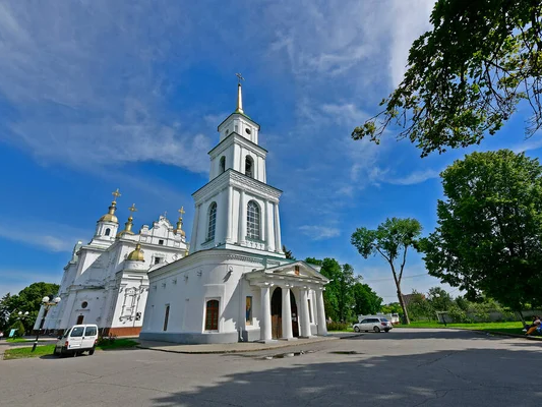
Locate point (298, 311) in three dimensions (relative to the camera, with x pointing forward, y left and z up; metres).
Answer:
(19.61, -1.94, -7.80)

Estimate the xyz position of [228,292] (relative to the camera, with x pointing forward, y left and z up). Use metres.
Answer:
(17.80, 2.82, -5.82)

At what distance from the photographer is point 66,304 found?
128 ft

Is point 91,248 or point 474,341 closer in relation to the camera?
point 474,341

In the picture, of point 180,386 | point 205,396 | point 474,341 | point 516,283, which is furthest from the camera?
point 516,283

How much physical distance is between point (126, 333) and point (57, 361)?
965 inches

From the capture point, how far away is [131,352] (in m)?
14.9

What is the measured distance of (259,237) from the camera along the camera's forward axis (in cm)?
2248

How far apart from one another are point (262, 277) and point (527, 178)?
20.5 m

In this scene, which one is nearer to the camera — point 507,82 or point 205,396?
point 205,396

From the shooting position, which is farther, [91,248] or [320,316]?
[91,248]

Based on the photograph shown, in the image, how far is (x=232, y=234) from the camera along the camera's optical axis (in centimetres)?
2052

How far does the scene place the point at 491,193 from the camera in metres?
19.8

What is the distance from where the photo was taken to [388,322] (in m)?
27.8

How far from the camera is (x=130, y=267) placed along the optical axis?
35.9 m

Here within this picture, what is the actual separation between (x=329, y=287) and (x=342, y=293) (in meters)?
4.98

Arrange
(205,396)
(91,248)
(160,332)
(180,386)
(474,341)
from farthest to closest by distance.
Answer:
1. (91,248)
2. (160,332)
3. (474,341)
4. (180,386)
5. (205,396)

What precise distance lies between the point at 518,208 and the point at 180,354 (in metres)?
23.7

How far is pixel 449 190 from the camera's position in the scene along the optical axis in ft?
78.0

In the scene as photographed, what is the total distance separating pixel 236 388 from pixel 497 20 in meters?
9.27

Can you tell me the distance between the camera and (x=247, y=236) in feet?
70.9

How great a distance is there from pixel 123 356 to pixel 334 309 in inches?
1512

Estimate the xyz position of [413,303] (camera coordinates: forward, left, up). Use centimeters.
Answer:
(6219, -3229, -2285)
